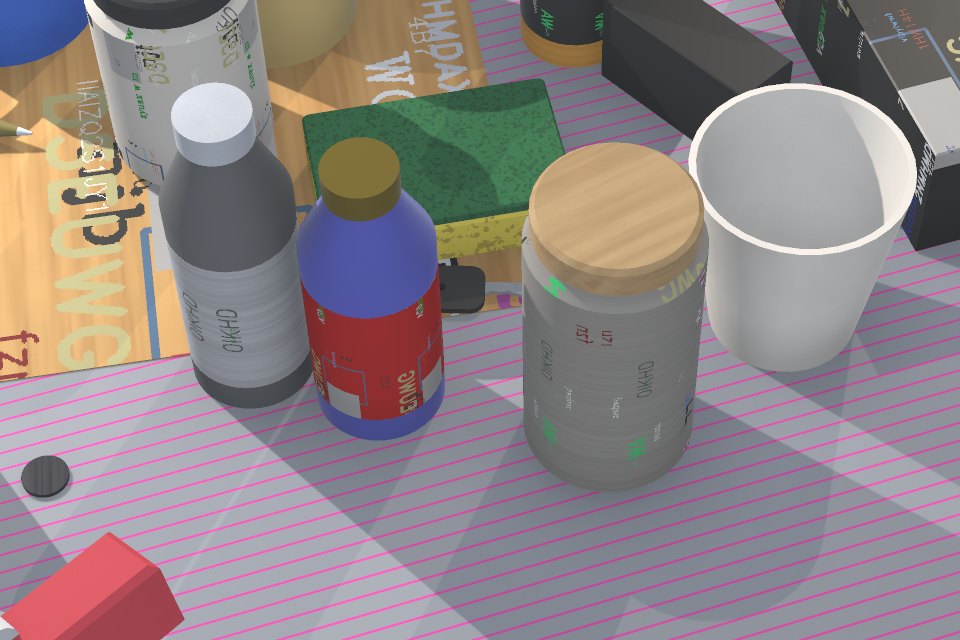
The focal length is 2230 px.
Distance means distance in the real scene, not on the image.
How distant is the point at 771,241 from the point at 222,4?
254mm

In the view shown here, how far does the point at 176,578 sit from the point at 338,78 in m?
0.273

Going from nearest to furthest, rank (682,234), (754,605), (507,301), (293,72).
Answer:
1. (682,234)
2. (754,605)
3. (507,301)
4. (293,72)

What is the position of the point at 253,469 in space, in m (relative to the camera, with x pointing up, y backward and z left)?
(-0.061, -0.910, 0.092)

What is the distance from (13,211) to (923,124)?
0.400 meters

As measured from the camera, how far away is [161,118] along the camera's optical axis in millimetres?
956

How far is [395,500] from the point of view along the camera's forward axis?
0.899 metres

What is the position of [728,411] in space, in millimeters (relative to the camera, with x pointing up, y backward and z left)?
(-38, -922, -103)

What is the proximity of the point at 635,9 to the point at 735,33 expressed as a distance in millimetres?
46

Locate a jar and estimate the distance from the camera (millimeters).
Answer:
(612, 315), 799 millimeters

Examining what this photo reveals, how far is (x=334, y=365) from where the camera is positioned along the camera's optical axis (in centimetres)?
88.3

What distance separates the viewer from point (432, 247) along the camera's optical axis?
851mm

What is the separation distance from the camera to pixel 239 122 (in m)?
0.817

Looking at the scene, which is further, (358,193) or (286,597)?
(286,597)

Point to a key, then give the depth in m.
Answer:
(469, 289), 0.959 m

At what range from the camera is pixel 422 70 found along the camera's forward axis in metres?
1.041

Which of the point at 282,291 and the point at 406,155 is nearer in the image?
the point at 282,291

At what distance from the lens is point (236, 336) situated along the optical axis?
0.887 metres

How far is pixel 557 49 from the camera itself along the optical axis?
1.033 m
